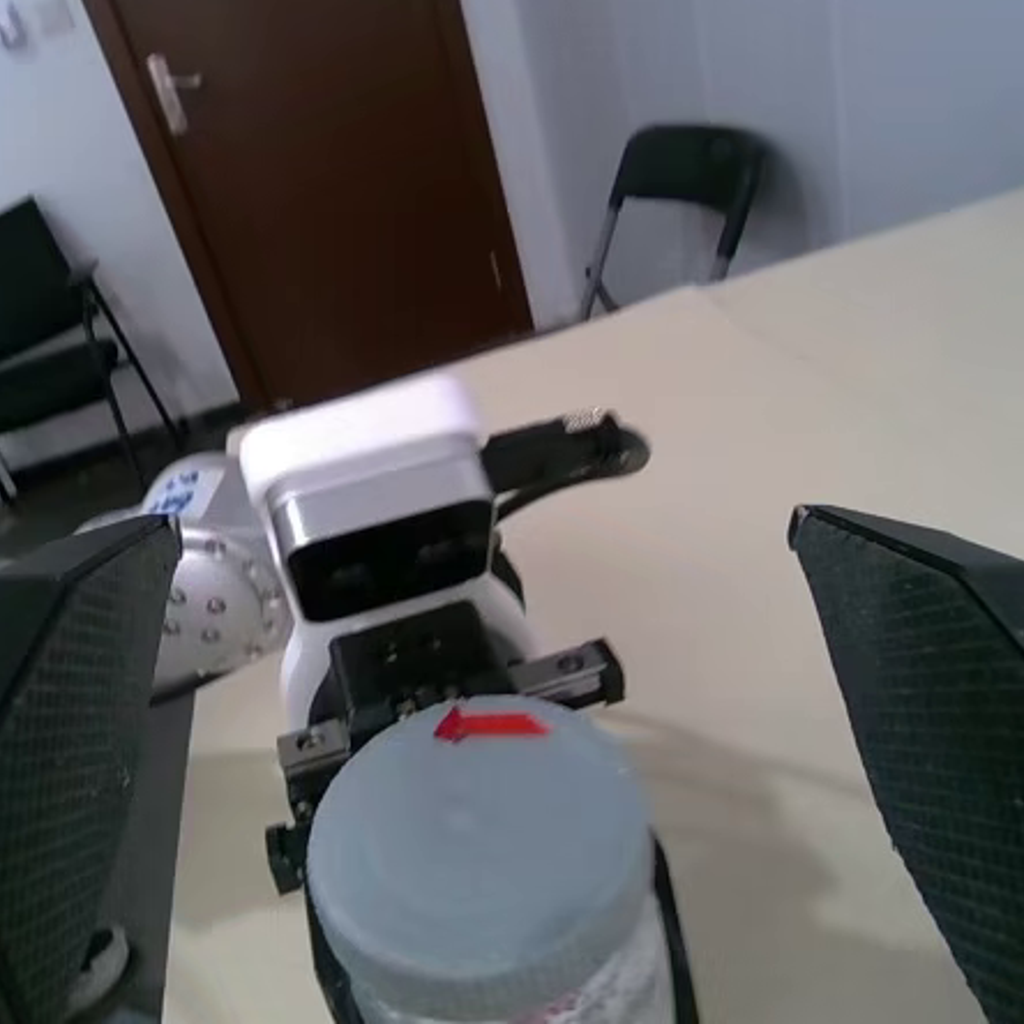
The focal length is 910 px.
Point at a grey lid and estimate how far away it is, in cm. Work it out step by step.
Pixel: (483, 863)
Edges: (322, 921), (642, 796)
Span in the image = √((642 - 322)² + (921 - 796)²) = 344 px
True span ≈ 4.5 cm
Depth = focal length × true span / span in the image = 910 × 4.5 / 344 = 11.9 cm
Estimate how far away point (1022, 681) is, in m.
0.065
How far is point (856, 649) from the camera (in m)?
0.090
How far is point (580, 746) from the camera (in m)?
0.134
